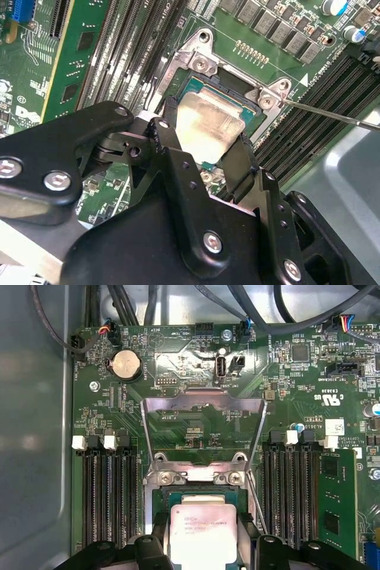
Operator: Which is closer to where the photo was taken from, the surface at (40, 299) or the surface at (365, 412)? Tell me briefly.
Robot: Should be the surface at (40, 299).
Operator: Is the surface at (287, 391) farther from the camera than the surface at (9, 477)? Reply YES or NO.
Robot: YES
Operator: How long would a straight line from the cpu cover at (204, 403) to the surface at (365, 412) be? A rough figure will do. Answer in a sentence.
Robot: I get 11 cm.
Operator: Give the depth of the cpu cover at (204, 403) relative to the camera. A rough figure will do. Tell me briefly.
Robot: Estimated at 16 cm.
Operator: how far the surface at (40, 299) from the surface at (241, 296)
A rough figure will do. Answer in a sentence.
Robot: I get 12 cm.
